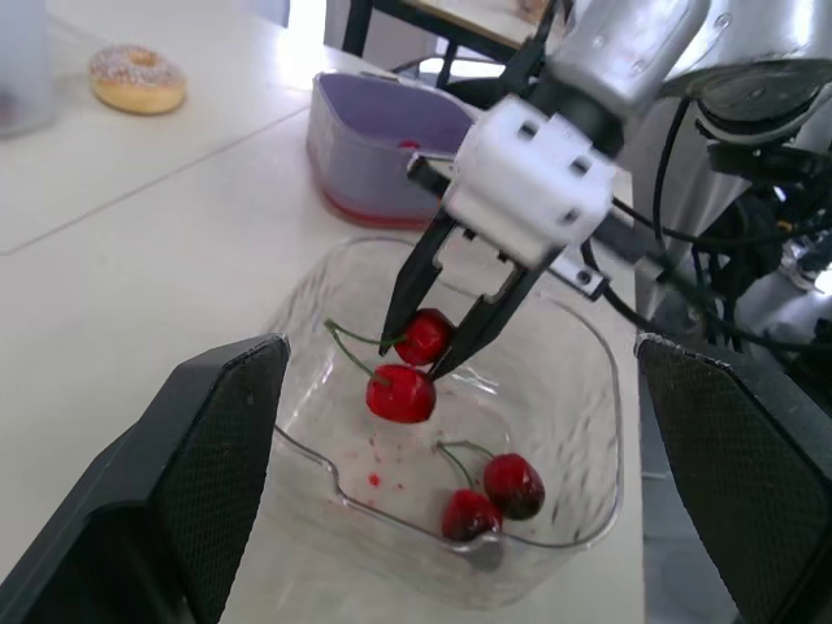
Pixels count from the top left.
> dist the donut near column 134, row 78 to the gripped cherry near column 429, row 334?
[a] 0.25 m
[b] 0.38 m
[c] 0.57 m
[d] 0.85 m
[b]
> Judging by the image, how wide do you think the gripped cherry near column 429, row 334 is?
0.02 m.
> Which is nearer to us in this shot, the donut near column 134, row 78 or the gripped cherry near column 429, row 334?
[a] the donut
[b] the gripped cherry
[b]
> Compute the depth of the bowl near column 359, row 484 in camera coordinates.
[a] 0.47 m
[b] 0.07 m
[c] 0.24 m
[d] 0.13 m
[c]
